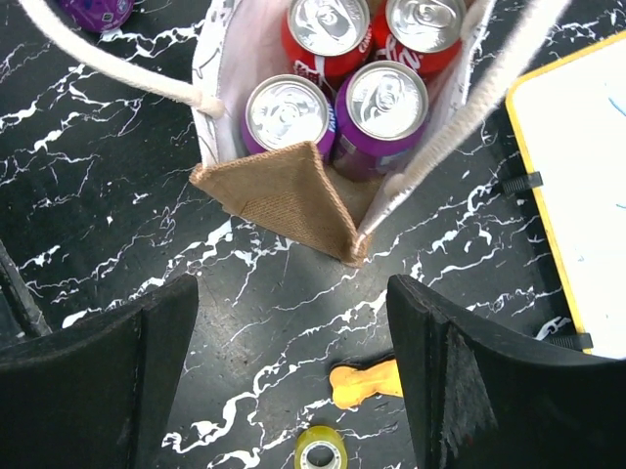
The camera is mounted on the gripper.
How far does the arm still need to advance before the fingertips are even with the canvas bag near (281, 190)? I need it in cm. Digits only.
13.6
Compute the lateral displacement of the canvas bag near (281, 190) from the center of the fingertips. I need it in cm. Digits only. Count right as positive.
-1.5
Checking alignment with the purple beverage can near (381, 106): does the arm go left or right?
right
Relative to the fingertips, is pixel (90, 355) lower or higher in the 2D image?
Lower.
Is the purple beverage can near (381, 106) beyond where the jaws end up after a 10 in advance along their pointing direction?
No.
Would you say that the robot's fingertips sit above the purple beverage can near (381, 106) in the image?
No.
